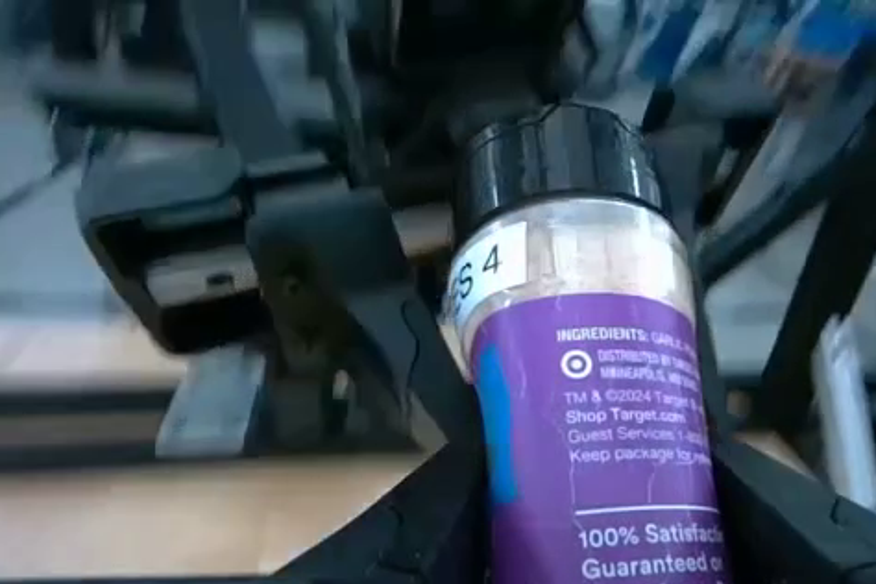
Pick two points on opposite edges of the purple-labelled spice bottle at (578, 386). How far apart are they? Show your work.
Real span ≈ 3.3 cm
Endpoints: (479, 399), (699, 371)
Span in the image = √((699 - 479)² + (399 - 371)²) = 222 px
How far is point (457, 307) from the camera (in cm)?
10.0
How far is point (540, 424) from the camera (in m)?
0.080
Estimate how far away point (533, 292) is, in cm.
8.8
